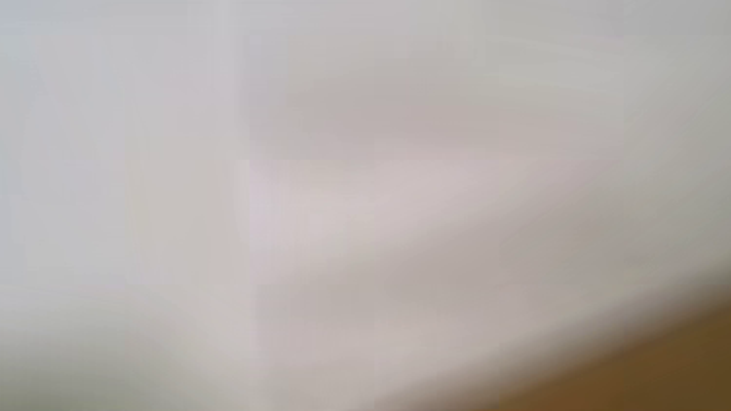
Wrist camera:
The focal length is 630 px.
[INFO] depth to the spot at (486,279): 20.2 inches
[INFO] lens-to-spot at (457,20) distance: 14.2 inches
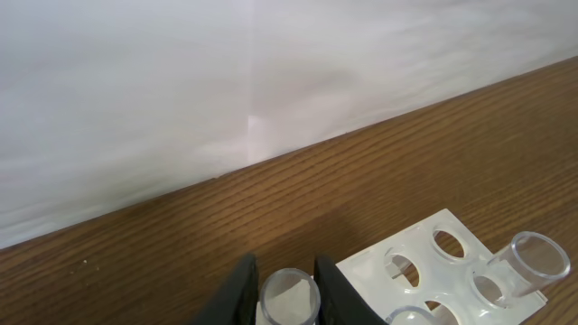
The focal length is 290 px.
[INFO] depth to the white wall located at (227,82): 8.3 inches
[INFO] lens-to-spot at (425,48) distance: 11.5 inches
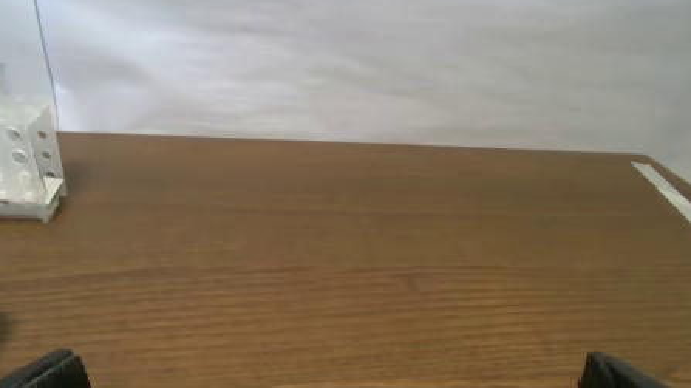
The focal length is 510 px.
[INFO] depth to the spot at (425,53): 23.8 inches
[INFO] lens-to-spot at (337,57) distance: 23.3 inches
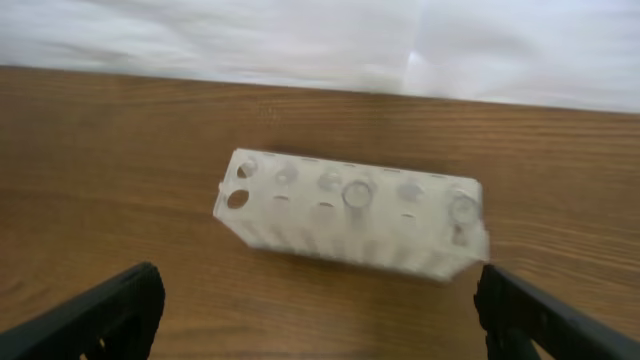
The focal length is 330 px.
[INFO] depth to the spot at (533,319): 2.9 inches
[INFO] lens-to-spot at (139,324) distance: 3.5 inches
